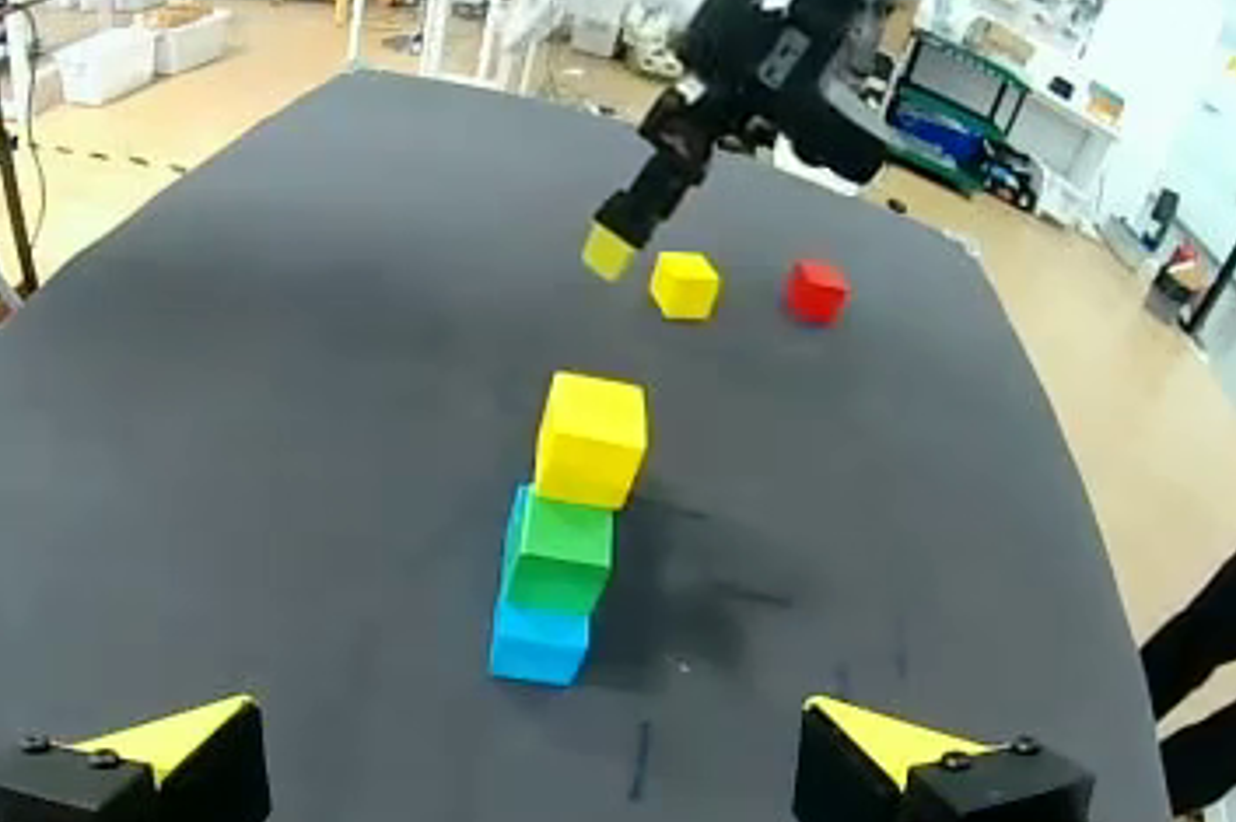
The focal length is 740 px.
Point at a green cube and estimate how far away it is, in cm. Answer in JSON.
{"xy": [554, 543], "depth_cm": 23.3}
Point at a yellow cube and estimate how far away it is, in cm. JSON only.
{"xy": [593, 421], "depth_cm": 23.1}
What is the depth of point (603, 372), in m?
0.396
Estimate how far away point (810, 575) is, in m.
0.320
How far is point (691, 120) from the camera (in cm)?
30.0
